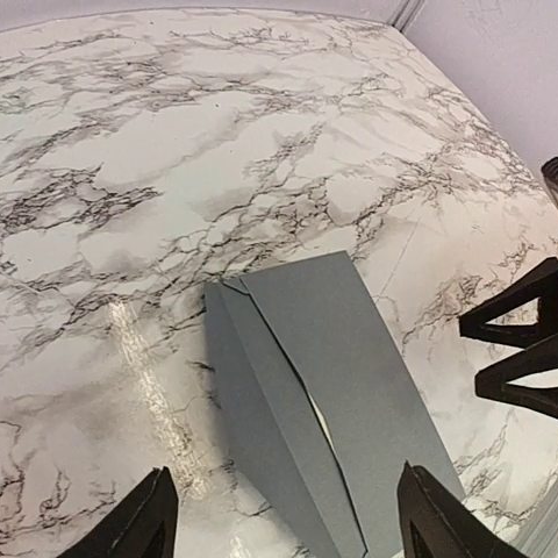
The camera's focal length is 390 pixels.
Input: Measure the gap from the fingertips to the dark grey envelope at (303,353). (in millimetres) Digits only.
Output: 165
